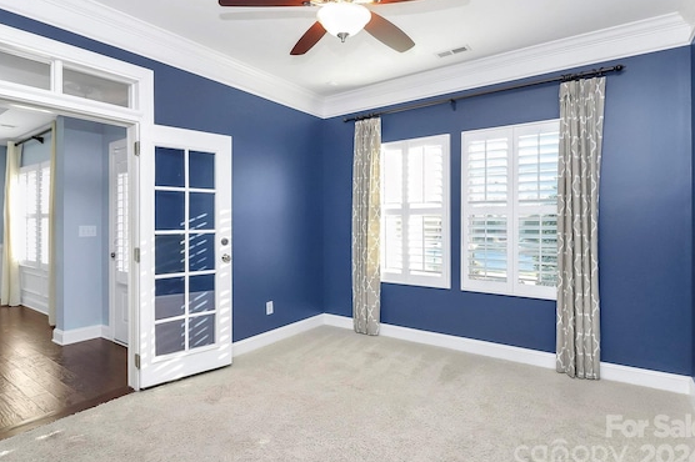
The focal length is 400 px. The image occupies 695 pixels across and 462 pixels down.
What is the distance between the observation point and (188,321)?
343 cm

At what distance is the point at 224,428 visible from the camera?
8.42ft

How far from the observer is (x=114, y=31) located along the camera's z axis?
9.44 feet

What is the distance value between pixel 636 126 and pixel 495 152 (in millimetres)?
1086

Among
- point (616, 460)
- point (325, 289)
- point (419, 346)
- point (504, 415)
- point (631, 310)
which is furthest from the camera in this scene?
point (325, 289)

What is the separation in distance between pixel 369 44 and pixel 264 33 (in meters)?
0.89

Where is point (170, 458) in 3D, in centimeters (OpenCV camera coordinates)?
(-100, 128, 225)

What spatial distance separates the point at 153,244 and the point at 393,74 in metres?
2.86

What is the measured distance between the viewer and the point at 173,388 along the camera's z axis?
3157 millimetres

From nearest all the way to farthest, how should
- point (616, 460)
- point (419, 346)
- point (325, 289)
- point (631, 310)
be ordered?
1. point (616, 460)
2. point (631, 310)
3. point (419, 346)
4. point (325, 289)

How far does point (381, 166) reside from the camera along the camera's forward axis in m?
4.61

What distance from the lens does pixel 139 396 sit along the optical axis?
302 centimetres

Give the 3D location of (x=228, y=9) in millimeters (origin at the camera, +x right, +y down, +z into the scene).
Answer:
(-864, -1601, 2827)

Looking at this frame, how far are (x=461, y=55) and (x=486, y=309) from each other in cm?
243

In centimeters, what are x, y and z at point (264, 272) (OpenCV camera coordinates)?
(-89, 44, 425)

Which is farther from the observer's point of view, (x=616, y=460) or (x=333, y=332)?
(x=333, y=332)

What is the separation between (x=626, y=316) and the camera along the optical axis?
333 centimetres

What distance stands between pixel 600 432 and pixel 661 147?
2.18 meters

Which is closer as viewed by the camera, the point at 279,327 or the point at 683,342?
the point at 683,342

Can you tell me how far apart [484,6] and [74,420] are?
13.2 feet

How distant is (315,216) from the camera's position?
5.03 metres

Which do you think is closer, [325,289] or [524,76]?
[524,76]

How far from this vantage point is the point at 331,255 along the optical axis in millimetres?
5047
